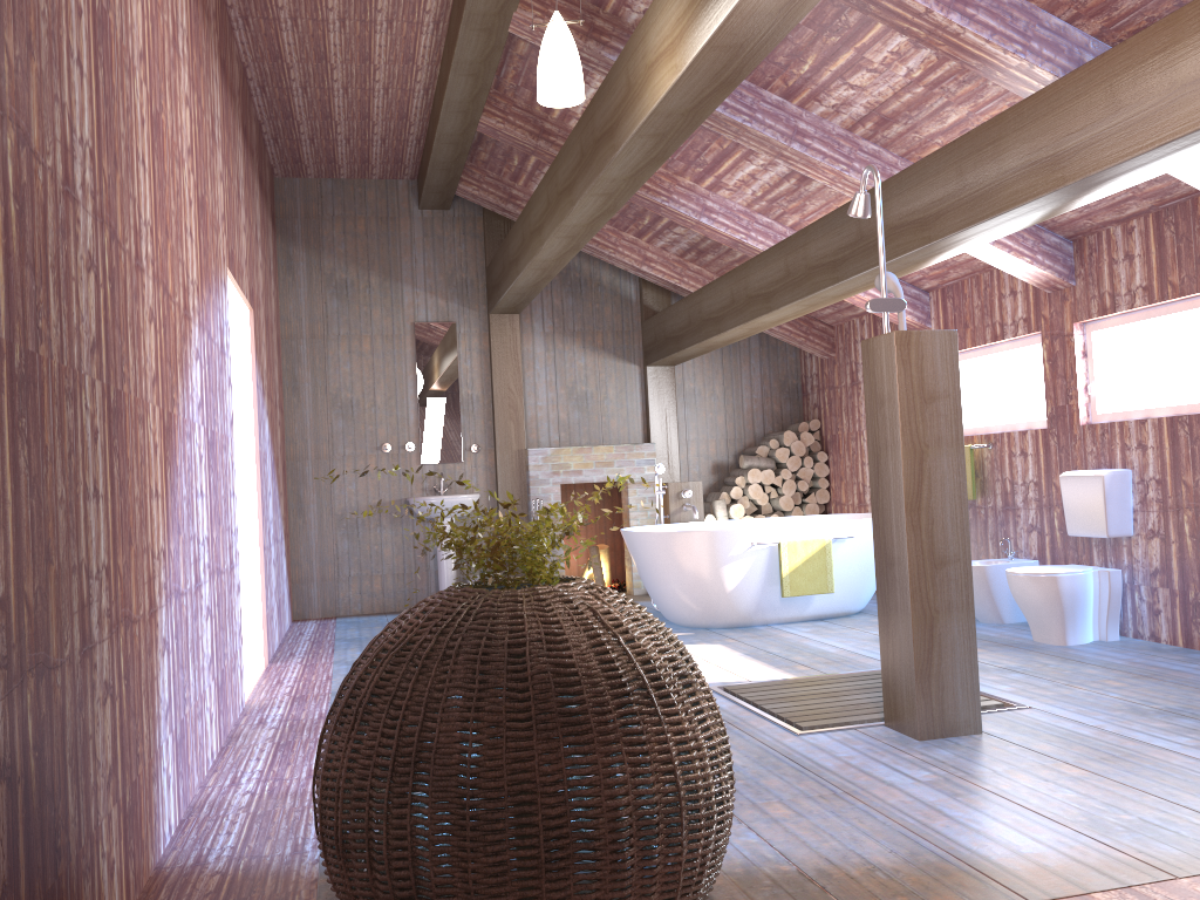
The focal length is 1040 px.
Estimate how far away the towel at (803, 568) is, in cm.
657.7
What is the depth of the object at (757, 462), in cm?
905.3
